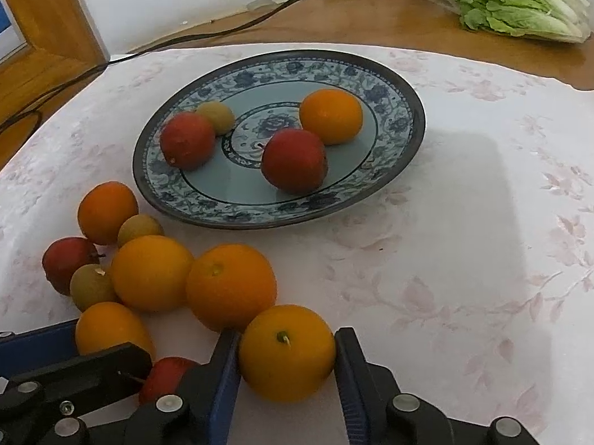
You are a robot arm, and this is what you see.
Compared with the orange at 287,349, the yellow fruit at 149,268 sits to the left in the photo.
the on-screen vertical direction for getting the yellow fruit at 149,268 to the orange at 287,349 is down
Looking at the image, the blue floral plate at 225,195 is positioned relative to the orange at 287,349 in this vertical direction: up.
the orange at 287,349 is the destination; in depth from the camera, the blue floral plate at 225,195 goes closer
